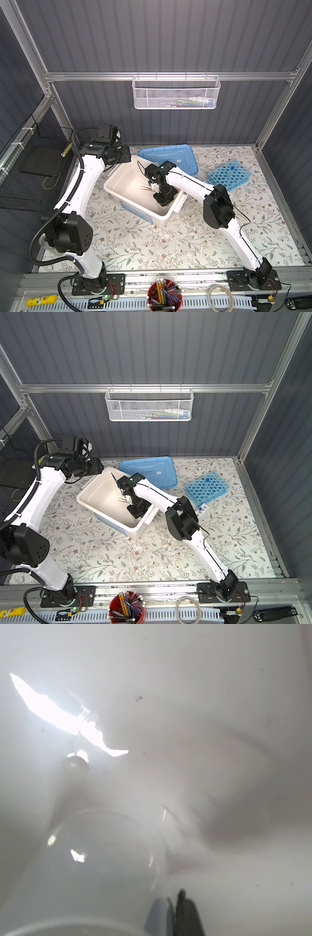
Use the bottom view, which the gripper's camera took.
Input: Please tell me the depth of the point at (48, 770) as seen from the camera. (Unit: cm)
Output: Depth: 10.6 centimeters.
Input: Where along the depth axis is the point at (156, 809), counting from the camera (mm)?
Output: Maybe 114 millimeters.
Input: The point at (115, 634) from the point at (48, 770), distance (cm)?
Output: Around 4.6 centimeters, point to point.
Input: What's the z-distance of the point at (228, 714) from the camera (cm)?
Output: About 9.1 centimeters from the camera.
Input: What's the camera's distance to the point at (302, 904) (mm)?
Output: Looks like 139 millimeters.
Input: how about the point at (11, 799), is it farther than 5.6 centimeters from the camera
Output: Yep
